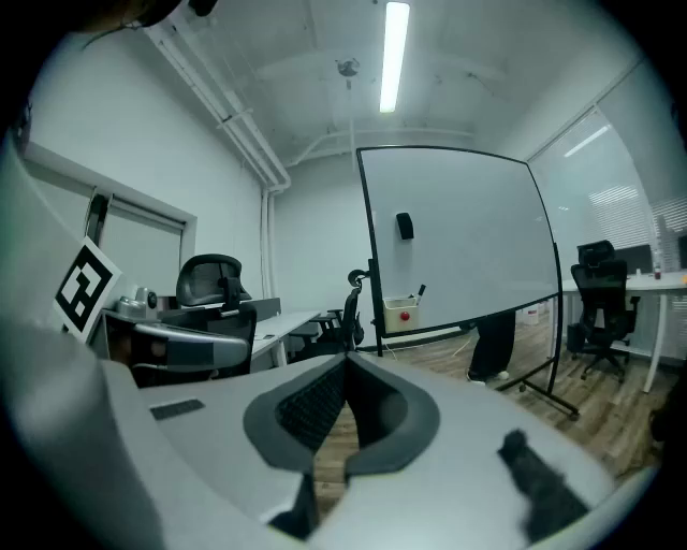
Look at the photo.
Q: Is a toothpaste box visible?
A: No.
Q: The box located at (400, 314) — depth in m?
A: 0.53
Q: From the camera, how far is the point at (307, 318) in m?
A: 1.89
